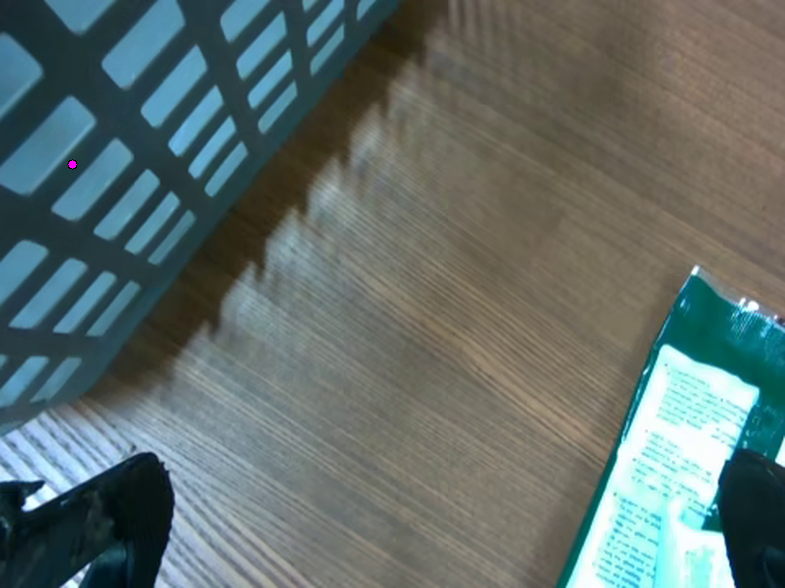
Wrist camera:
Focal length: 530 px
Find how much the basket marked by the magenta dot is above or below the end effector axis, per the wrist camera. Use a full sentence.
In the wrist view, the vertical jog that puts the tool tip in line with the basket marked by the magenta dot is 4.1cm up.
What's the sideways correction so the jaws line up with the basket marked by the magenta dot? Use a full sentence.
To be in line with the basket marked by the magenta dot, the fingertips should slide 10.3cm to the left.
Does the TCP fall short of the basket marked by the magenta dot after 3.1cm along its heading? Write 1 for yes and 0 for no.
1
